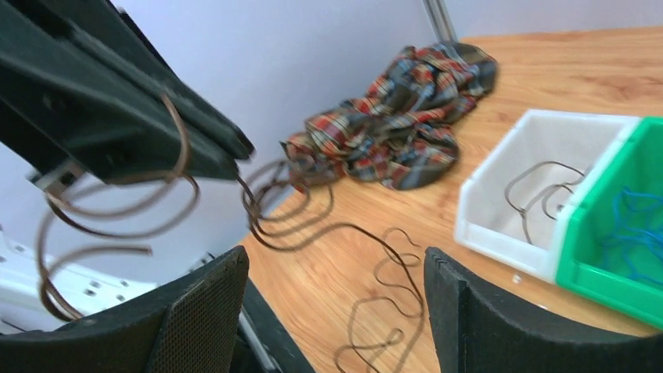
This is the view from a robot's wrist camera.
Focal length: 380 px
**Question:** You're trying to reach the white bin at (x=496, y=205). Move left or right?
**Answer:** Right!

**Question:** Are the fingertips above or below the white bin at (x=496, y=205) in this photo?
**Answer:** Below

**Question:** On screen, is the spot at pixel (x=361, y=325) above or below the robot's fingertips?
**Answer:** Below

